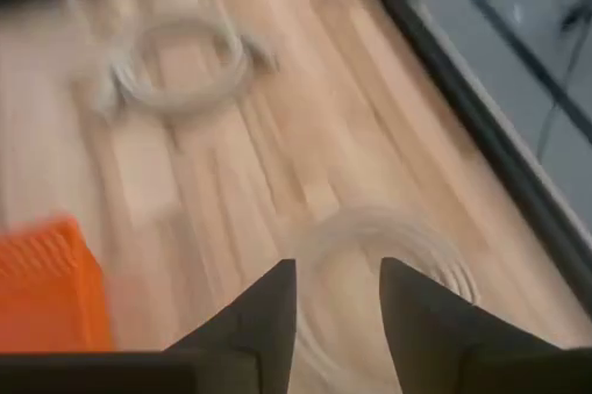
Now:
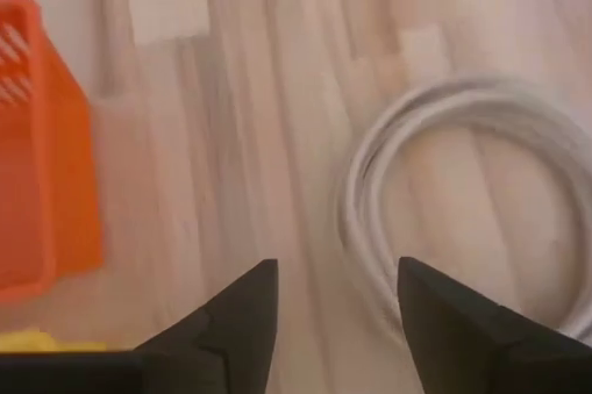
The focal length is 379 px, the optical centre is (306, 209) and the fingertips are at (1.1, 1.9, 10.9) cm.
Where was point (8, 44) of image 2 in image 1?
[55, 245]
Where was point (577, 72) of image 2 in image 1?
[419, 195]
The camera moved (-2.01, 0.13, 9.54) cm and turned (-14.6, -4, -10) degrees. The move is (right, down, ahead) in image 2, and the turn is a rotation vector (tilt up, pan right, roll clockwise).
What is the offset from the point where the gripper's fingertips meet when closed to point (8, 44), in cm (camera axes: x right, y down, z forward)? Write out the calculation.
In image 1: (55, 245)
Lens distortion: small
With the camera's turn undone = (55, 245) rotated by (14.6, 4, 10) degrees = (92, 107)
Shift in x = 92 - 8 = 84 px
Pixels from centre = 92 - 306 = -214 px
Depth = (focal length * move right - pixels from centre * move ahead) / shift = (379 * (-2.01) - (-214) * 9.54) / 84 = (-761.79 - (-2041.56)) / 84 = 1279.77 / 84 = 15.2 cm
Right of the camera ≈ -12.1 cm
Down from the camera ≈ -6.7 cm
From the fingertips = (right, down, depth) - fingertips = (-12.1, -6.7, 15.2) - (1.1, 1.9, 10.9) = (-13.2, -8.6, 4.3) cm
Is that point where the fingertips would close? no
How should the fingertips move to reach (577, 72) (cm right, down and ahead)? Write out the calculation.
In image 1: (419, 195)
Lens distortion: small
With the camera's turn undone = (419, 195) rotated by (14.6, 4, 10) degrees = (463, 118)
Shift in x = 463 - 577 = -114 px
Pixels from centre = 463 - 306 = 157 px
Depth = (focal length * move right - pixels from centre * move ahead) / shift = (379 * (-2.01) - 157 * 9.54) / (-114) = (-761.79 - 1497.78) / (-114) = -2259.57 / (-114) = 19.8 cm
Right of the camera ≈ 14.4 cm
Down from the camera ≈ -7.3 cm
From the fingertips = (right, down, depth) - fingertips = (14.4, -7.3, 19.8) - (1.1, 1.9, 10.9) = (13.3, -9.2, 8.9) cm
Is that point where the fingertips would close? no
